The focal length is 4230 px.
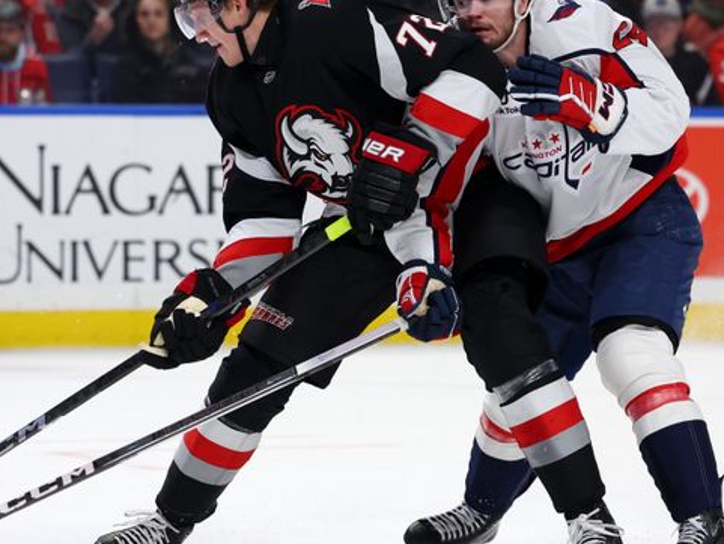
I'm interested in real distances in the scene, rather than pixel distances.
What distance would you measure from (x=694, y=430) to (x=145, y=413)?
556 cm

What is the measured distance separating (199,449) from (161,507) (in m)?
0.15

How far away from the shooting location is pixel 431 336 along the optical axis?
6.45 meters

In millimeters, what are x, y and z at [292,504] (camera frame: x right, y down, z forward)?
(-139, 465, 8491)

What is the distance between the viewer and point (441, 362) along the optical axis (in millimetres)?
14931

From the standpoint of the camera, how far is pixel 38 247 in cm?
1590

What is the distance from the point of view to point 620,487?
29.2 feet

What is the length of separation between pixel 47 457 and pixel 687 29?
341 inches

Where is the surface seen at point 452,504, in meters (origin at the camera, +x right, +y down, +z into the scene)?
(0.18, 0.47, 8.51)

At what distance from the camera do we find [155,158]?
52.8ft

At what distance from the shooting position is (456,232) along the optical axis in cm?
681

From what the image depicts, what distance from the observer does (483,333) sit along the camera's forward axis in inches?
253

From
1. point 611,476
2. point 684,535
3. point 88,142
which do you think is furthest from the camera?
point 88,142

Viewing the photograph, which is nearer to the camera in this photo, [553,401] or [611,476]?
[553,401]

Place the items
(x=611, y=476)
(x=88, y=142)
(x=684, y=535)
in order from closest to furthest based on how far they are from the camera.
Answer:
(x=684, y=535)
(x=611, y=476)
(x=88, y=142)

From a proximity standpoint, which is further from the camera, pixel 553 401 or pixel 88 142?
pixel 88 142

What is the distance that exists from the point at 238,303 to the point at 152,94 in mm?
9604

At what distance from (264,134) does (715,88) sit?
10.8 meters

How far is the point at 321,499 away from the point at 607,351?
2191mm

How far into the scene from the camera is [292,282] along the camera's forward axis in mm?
6862

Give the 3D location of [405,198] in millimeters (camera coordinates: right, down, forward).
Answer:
(66, -112, 6409)

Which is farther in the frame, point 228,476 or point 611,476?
point 611,476

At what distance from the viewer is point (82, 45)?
1661cm
